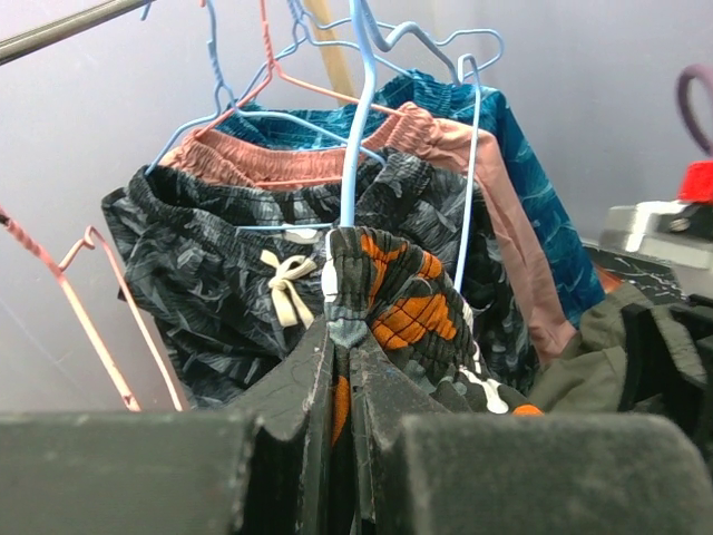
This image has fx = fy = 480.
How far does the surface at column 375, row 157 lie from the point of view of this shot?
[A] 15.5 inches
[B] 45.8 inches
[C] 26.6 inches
[A]
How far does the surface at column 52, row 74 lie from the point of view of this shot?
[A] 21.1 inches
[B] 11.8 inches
[A]
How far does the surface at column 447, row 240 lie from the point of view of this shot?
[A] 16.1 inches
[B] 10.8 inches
[A]
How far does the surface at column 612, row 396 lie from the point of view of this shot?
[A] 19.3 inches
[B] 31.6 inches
[A]
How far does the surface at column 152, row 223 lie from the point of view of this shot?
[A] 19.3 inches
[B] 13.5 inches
[A]
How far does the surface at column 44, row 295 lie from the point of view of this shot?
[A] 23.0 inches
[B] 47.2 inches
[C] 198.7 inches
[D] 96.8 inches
[A]
